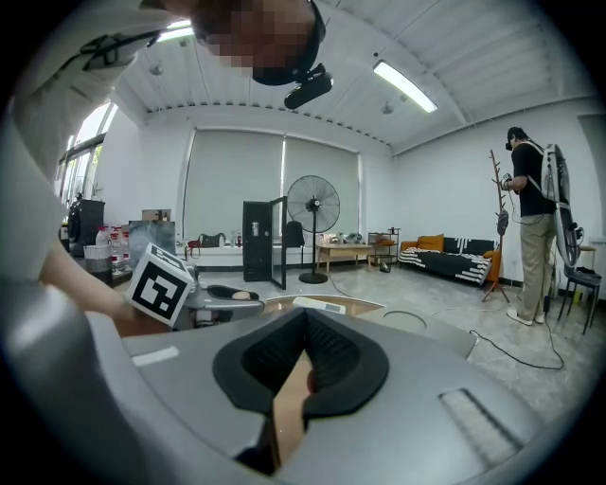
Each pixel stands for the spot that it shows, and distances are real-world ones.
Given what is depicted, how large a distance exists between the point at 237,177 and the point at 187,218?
1.118 meters

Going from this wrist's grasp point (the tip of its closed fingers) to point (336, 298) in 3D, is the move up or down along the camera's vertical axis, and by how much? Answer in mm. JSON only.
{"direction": "down", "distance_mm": 163}

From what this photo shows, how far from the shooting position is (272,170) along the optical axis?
2.409 meters

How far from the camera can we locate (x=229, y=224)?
2.254 metres

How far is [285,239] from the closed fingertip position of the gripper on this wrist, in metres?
1.399

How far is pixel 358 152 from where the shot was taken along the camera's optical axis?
2.912 metres

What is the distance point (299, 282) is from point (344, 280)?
24.58 inches

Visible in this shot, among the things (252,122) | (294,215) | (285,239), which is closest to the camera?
(285,239)

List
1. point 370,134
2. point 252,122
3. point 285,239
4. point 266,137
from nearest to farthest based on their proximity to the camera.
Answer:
point 285,239 → point 252,122 → point 266,137 → point 370,134

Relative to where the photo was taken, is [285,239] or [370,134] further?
[370,134]

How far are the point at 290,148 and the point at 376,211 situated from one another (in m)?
2.229

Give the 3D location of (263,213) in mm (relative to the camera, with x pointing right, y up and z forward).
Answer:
(-540, 336, 1810)

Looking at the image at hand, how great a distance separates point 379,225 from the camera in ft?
9.743

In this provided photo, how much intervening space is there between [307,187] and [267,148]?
1351 mm

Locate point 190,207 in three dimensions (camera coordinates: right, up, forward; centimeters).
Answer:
(-194.2, 53.3, 202.1)

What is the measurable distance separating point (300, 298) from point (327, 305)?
0.085 meters

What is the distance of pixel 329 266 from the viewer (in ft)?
8.713

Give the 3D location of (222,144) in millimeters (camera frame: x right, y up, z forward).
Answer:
(-1479, 1712, 2089)

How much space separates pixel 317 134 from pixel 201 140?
220.6cm

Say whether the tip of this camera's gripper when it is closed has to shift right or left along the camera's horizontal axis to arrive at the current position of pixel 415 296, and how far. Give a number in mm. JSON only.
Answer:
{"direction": "right", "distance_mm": 1238}

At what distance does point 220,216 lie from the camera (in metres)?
2.195

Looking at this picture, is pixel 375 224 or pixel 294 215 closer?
pixel 294 215

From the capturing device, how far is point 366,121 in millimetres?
2203

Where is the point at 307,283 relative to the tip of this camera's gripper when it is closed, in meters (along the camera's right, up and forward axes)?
(0.037, -0.521, 1.686)

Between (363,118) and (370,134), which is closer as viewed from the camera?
(363,118)

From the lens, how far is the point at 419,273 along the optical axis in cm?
210.4

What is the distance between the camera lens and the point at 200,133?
1921mm
